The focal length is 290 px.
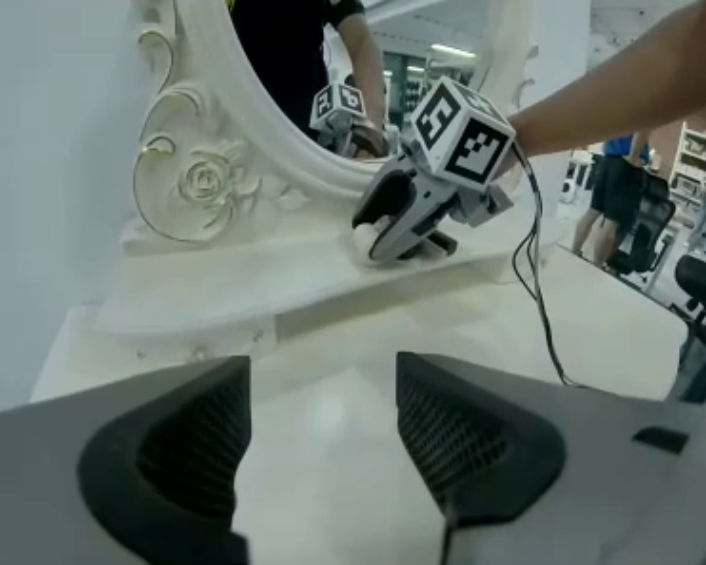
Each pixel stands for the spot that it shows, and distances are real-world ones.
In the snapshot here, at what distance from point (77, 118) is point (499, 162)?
0.452 m

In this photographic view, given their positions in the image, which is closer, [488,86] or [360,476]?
[360,476]

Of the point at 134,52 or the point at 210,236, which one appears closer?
the point at 134,52

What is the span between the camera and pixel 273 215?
1.189ft

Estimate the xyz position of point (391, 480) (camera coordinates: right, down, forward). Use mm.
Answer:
(37, 186, 254)

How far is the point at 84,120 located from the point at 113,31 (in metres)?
0.104

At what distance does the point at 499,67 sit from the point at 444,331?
452 millimetres

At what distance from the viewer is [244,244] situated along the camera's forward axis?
36.5 cm

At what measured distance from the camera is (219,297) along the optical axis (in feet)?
0.939

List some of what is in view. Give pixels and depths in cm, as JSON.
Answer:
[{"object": "scroll ornament", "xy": [193, 181], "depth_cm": 27.6}]

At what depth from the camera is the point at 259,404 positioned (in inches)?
11.70

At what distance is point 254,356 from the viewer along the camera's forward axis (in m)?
0.331

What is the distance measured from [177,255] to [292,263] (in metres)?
0.149

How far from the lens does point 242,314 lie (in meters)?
0.276

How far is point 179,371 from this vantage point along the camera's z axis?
8.0 centimetres

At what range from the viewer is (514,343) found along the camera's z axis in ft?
1.310

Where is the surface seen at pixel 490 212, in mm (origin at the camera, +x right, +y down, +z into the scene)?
(148, -71, 289)
